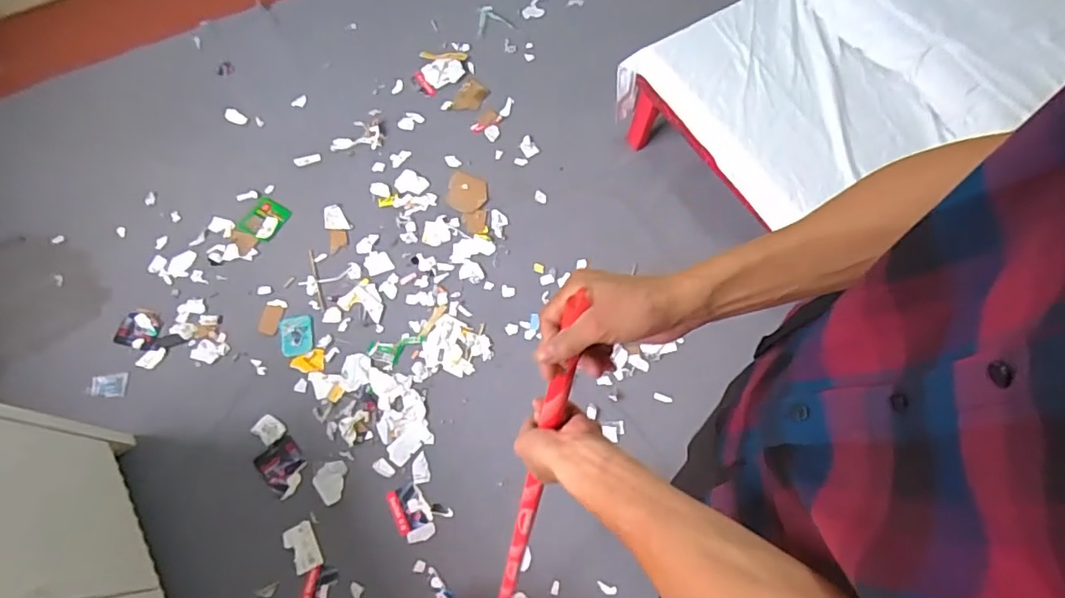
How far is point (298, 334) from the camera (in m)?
1.438
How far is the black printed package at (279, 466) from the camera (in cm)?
132.3
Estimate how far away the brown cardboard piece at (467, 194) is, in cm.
161.3
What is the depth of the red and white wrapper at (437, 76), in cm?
176.9
